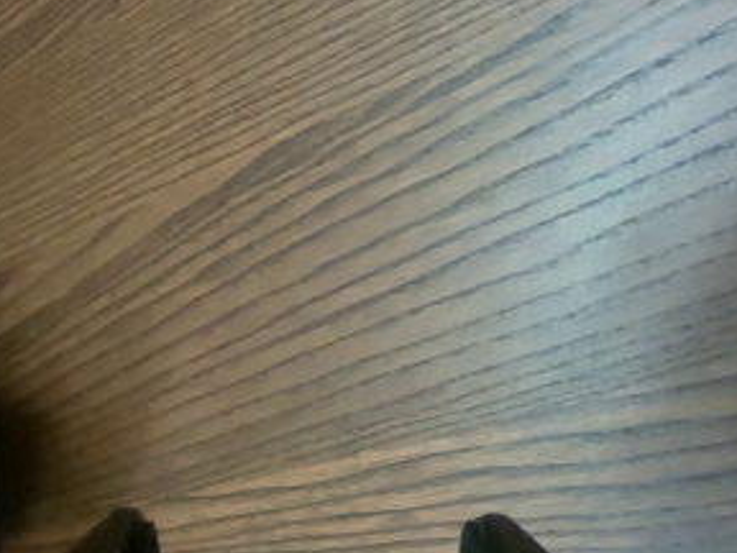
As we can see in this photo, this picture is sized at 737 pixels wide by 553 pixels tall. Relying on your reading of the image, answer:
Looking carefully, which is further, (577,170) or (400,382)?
(400,382)

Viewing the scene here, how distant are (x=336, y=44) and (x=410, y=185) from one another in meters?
0.058

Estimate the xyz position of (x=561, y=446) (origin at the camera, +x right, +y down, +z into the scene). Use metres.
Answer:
(0.064, 0.057, 0.284)

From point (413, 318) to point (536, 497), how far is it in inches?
2.89

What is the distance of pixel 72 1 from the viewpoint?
340 mm

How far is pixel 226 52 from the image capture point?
0.314 m

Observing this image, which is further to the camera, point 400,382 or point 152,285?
point 152,285

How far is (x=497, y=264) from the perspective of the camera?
0.284 metres

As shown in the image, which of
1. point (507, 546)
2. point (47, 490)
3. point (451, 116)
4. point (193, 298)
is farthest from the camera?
point (47, 490)

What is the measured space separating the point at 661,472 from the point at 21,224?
0.281m

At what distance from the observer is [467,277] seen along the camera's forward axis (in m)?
0.289

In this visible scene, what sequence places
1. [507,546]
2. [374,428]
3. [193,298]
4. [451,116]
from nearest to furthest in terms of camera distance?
[507,546] < [451,116] < [374,428] < [193,298]

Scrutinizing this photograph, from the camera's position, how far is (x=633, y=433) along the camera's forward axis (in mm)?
275

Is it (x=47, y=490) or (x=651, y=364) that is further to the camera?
(x=47, y=490)

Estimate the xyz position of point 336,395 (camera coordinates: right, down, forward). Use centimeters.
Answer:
(-1.3, 4.5, 31.4)

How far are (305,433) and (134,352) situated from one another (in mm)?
86

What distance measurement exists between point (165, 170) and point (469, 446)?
16.0 centimetres

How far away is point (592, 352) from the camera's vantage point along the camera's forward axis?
0.276 meters

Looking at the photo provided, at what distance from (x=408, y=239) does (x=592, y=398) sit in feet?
0.265

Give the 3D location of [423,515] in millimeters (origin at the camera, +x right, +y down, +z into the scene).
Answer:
(19, 87, 307)

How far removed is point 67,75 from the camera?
1.132 ft

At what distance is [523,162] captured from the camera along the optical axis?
27.6 cm

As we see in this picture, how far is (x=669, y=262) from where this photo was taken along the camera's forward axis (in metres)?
0.263
